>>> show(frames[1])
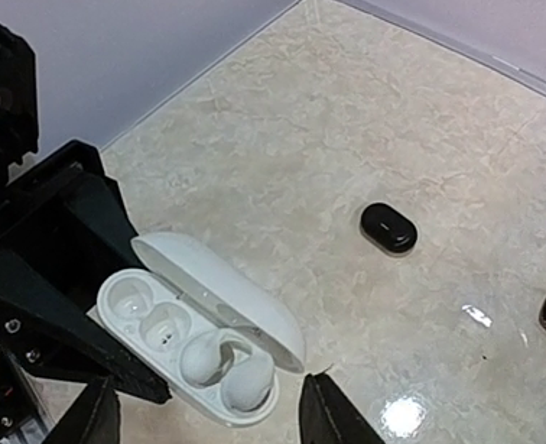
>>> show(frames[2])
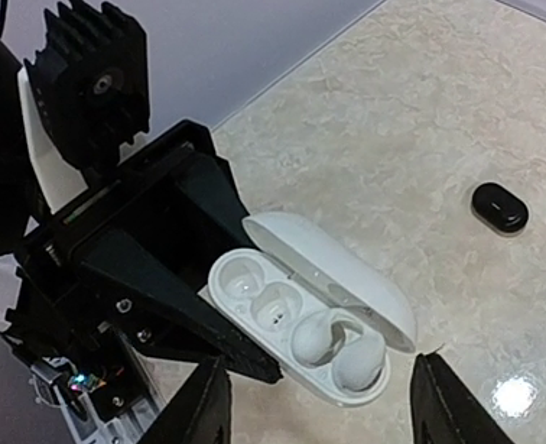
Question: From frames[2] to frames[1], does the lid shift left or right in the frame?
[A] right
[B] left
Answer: B

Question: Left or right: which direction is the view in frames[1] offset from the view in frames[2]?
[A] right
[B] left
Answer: A

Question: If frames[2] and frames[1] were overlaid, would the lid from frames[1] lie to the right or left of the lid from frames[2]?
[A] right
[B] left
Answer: B

